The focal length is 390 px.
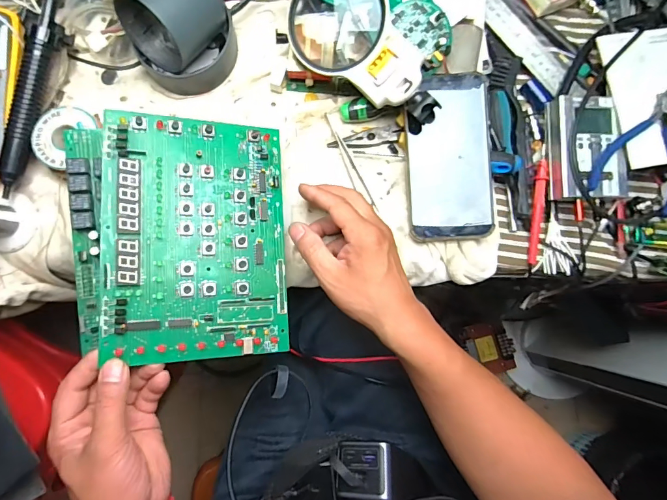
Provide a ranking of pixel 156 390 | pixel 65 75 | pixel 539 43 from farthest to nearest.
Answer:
1. pixel 539 43
2. pixel 65 75
3. pixel 156 390

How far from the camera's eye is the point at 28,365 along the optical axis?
1.968 feet

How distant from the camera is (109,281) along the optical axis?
0.30 metres

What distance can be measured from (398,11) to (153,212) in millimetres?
304

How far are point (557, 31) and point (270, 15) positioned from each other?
0.32 m

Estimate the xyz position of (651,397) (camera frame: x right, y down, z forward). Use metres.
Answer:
(0.543, 0.254, 0.727)

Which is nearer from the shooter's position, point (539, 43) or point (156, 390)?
point (156, 390)

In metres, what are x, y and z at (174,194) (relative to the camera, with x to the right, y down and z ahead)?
(-0.143, -0.049, 0.337)

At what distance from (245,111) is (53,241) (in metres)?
0.25

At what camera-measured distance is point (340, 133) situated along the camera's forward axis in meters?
0.43

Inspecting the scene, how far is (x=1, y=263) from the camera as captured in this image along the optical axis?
386 millimetres

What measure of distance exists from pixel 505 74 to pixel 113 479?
0.53 m

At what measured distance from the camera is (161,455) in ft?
1.04

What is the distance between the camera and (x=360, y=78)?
1.244 ft

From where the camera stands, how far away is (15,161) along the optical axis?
370 mm

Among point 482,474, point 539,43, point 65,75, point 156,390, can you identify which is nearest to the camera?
point 156,390

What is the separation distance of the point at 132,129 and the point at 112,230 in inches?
3.55

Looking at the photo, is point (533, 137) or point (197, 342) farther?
point (533, 137)

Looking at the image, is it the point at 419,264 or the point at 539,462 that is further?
the point at 419,264

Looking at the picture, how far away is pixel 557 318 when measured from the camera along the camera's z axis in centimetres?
92.2

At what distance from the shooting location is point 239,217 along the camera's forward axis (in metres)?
0.36

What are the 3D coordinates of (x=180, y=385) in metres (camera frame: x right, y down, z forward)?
(-0.407, 0.356, 0.994)

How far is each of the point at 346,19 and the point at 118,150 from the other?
0.26 m
